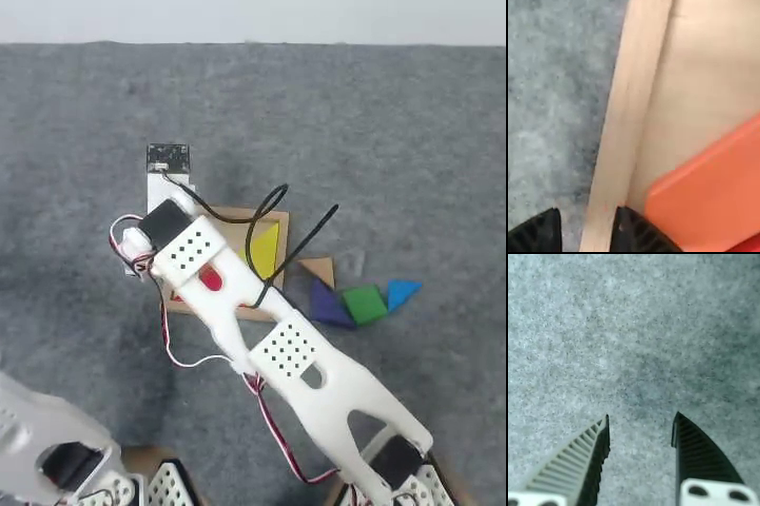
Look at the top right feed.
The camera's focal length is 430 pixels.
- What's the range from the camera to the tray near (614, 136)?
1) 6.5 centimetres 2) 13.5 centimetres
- 2)
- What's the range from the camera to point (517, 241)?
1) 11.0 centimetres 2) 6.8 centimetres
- 1)
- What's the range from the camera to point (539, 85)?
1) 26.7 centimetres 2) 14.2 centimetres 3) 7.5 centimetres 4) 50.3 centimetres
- 2)
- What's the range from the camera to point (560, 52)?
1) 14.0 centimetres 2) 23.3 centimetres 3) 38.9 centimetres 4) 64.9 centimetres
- 1)
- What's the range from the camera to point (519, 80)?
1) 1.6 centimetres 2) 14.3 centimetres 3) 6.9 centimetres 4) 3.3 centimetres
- 2)
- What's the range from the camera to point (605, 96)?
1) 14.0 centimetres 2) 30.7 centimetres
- 1)
